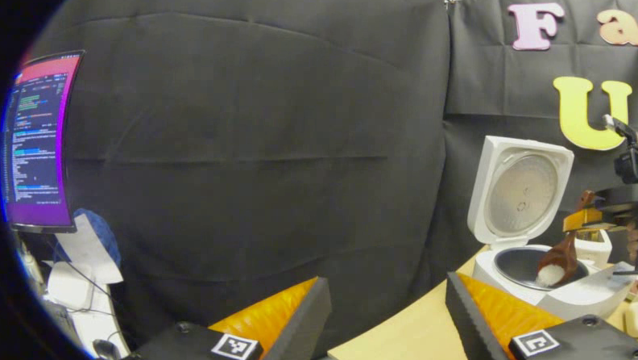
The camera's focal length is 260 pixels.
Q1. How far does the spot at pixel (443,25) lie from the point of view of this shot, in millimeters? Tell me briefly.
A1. The spot at pixel (443,25) sits about 1054 mm away.

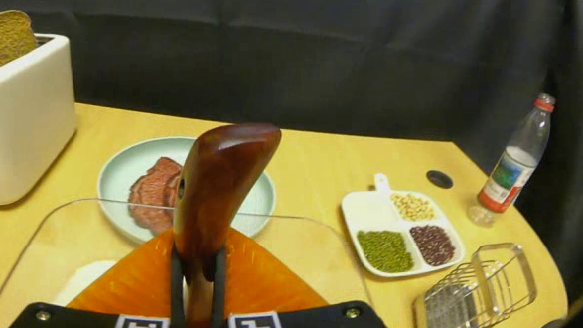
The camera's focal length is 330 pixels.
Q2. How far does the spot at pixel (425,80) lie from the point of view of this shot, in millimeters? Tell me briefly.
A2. The spot at pixel (425,80) sits about 734 mm away.

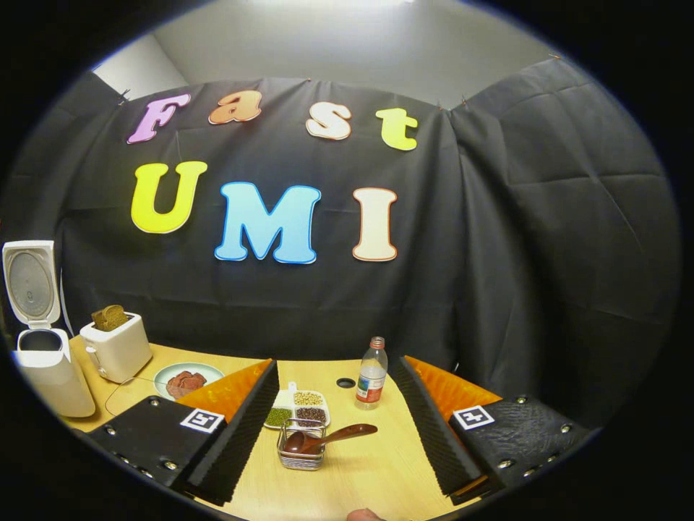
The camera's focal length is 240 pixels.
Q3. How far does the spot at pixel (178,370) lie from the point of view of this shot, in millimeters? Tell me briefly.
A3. The spot at pixel (178,370) sits about 469 mm away.

